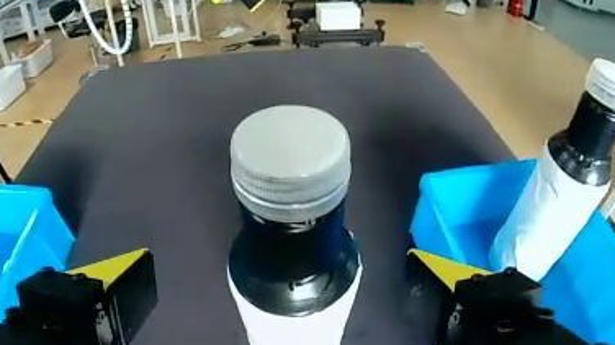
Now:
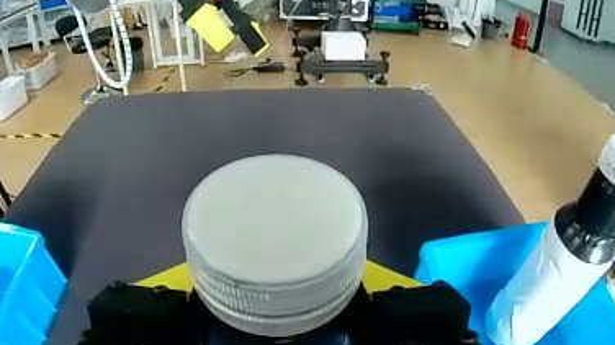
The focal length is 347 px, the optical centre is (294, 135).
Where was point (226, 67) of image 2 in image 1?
[222, 43]
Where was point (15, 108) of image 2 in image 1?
[14, 97]
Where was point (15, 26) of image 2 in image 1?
[9, 17]
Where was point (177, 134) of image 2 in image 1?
[178, 96]
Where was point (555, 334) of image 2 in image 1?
[560, 271]
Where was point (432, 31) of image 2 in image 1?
[427, 0]
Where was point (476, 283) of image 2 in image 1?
[477, 222]
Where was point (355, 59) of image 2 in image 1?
[351, 29]
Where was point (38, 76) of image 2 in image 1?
[35, 63]
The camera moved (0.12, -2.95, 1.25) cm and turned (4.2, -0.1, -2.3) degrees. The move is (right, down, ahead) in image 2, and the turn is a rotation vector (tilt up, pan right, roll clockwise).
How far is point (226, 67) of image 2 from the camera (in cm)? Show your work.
Match in image 1: (222, 43)
Lens distortion: small
With the camera's turn undone = (222, 43) rotated by (-4.2, 0.1, 2.3) degrees = (227, 67)
Parallax in x = 227 - 226 = 1 px, too small to triangulate
Depth: about 274.3 cm
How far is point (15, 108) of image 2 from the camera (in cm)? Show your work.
Match in image 1: (14, 97)
Lens distortion: too large to triangulate
Depth: about 208.7 cm
